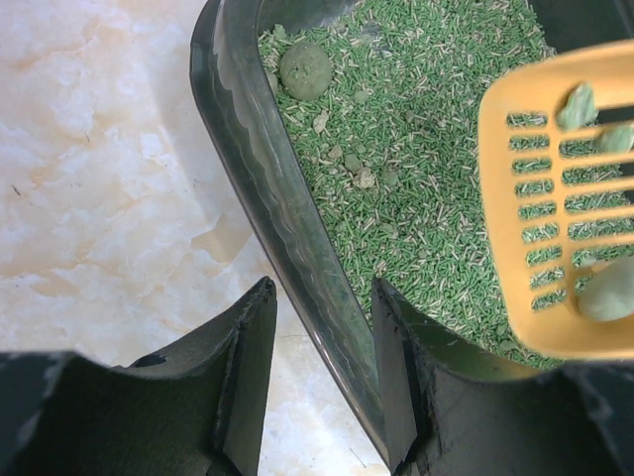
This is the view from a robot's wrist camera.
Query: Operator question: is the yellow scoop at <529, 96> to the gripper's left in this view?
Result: nope
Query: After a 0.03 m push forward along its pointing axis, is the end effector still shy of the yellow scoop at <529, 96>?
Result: yep
